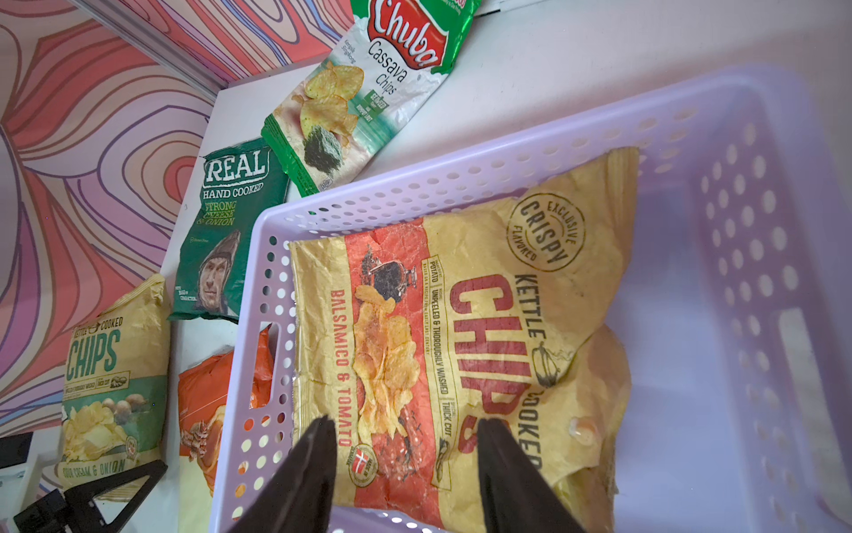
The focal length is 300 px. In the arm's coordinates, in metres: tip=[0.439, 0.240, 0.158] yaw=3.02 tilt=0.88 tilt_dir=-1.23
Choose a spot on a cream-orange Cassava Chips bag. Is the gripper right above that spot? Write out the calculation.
Cream-orange Cassava Chips bag: pixel (454, 330)
Where the gripper would land: (497, 402)
Offset right in the image ≈ -0.029 m
Offset up in the image ≈ 0.043 m
Image right, in the arm's axes = (cos(yaw), sin(yaw)) = (cos(3.02), sin(3.02)) = (-0.993, 0.121)
Image up, in the arm's axes = (-sin(yaw), cos(yaw)) = (-0.121, -0.993)
Move = offset right · image right + offset up · image up = -0.029 · (-0.993, 0.121) + 0.043 · (-0.121, -0.993) = (0.024, -0.046) m
Target = tip + move = (0.439, 0.240) + (0.024, -0.046) = (0.463, 0.194) m
Length of the move = √(0.024² + (-0.046)²) = 0.052 m
Lined up (within 0.02 m)? 0.052 ≥ 0.02, so no
